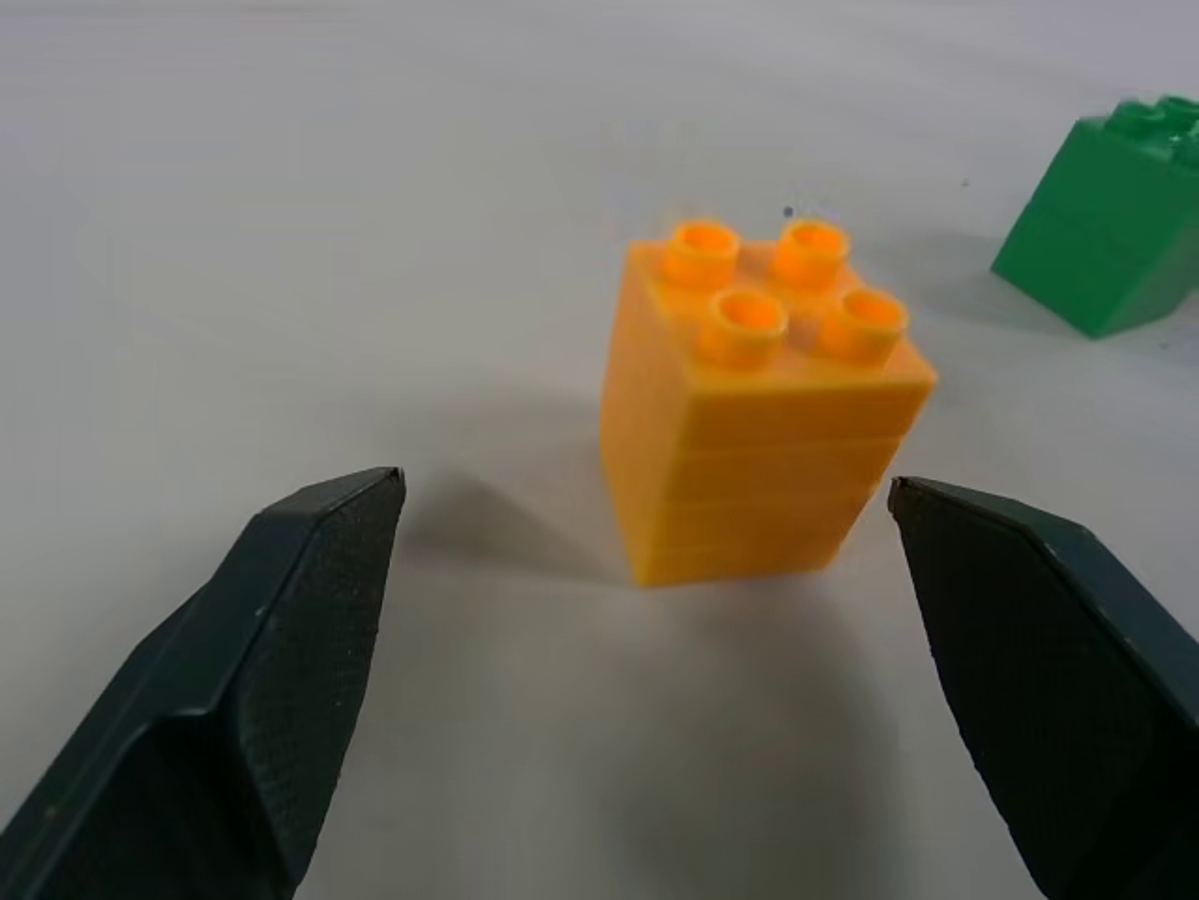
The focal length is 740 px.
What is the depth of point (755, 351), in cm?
8.7
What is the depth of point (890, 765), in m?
0.093
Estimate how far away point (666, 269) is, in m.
0.102
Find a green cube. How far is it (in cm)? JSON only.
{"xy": [1100, 248], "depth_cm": 17.2}
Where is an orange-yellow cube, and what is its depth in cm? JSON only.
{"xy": [769, 385], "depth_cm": 8.8}
